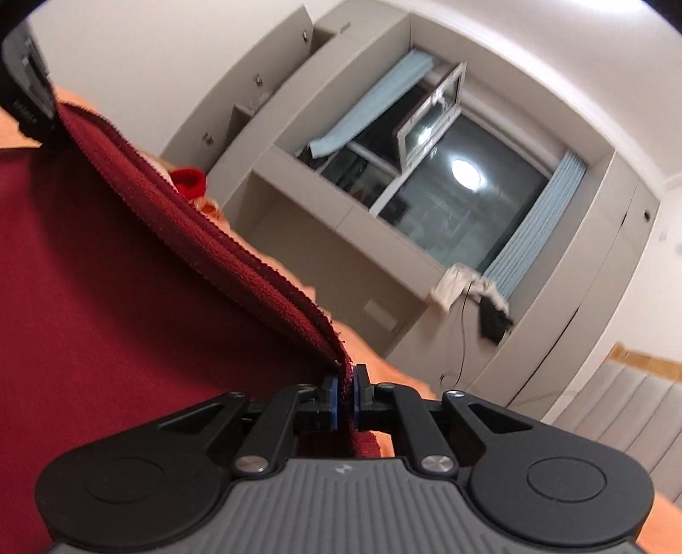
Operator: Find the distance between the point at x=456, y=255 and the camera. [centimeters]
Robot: 248.1 cm
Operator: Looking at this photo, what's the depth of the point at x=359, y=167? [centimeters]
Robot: 251.1 cm
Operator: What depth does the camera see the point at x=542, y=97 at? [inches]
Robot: 65.5 in
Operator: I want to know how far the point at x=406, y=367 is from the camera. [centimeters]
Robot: 167.1 cm
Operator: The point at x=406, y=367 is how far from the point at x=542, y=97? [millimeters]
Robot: 2182 mm
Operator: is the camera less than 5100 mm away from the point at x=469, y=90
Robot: yes
